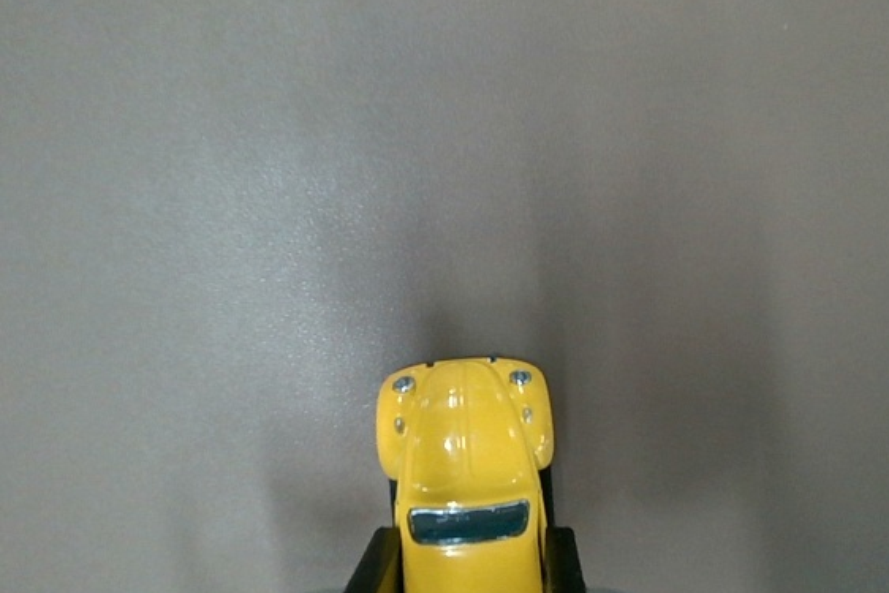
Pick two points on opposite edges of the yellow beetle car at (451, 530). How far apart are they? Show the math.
Actual span ≈ 3.5 cm
Endpoints: (401, 534), (544, 525)
Span in the image = sqrt((544 - 401)^2 + (534 - 525)^2) = 143 px
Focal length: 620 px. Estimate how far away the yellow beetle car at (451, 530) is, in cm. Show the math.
Depth = focal length * actual span / span in the image = 620 * 3.5 / 143 = 15.2 cm
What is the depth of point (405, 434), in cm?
15.3
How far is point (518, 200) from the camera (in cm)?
18.0
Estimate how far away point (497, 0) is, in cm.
17.7
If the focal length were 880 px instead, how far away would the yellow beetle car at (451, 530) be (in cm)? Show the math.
Depth = focal length * actual span / span in the image = 880 * 3.5 / 143 = 21.5 cm
